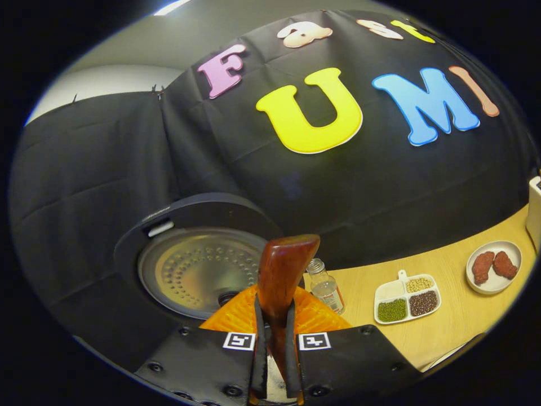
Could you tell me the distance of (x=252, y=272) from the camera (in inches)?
7.84

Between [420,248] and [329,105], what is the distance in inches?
25.02

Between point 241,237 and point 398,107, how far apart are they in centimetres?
60.9

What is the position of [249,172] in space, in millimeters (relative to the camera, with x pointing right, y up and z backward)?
(-75, 124, -631)

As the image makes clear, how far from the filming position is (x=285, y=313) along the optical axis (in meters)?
0.093

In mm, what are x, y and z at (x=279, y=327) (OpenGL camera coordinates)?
(5, -89, -89)

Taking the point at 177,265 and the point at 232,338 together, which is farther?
the point at 177,265

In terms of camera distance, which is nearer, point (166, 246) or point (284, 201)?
point (166, 246)

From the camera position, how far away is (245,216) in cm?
16.0

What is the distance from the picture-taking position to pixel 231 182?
0.661 m

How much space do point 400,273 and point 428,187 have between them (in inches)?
12.40

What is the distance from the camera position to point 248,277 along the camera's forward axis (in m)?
0.203

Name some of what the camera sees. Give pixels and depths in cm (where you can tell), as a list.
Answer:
- round plate [494,267]
- worktop [455,332]
- small glass bottle [325,287]
- cooker lid [195,259]: 17.7 cm

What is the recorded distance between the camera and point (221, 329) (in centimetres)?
7.3

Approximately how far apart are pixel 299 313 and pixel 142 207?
0.831 m

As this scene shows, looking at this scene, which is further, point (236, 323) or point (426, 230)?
point (426, 230)

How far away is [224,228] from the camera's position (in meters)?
0.161

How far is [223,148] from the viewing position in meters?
0.649
